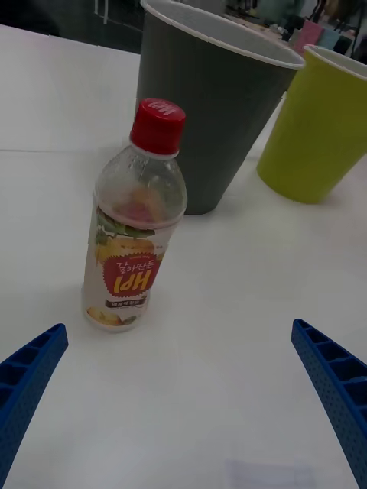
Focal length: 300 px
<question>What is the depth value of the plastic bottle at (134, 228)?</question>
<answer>The plastic bottle at (134, 228) lies at roughly 8.0 inches from the camera.</answer>
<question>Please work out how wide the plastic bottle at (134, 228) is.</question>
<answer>The physical width of the plastic bottle at (134, 228) comes out to 2.4 inches.</answer>
